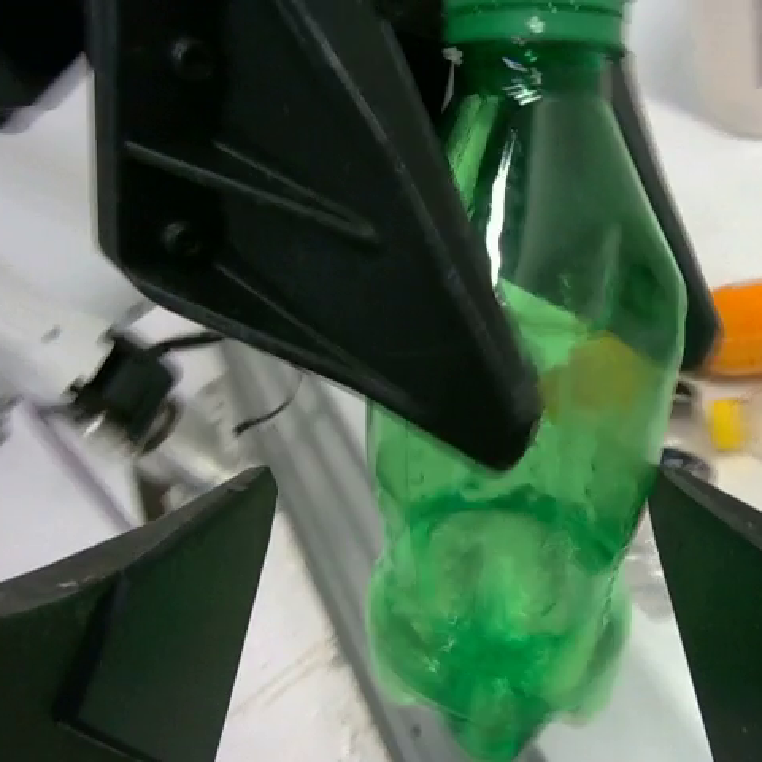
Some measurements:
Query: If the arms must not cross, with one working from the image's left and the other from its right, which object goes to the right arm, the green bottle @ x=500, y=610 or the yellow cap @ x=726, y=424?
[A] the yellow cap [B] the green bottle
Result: [A]
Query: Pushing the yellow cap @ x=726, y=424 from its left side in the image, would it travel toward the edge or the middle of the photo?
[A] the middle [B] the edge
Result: [B]
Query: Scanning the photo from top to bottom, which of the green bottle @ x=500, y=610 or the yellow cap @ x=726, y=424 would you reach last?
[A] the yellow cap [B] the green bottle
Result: [B]
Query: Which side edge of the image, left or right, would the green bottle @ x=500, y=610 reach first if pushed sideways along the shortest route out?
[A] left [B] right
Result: [B]
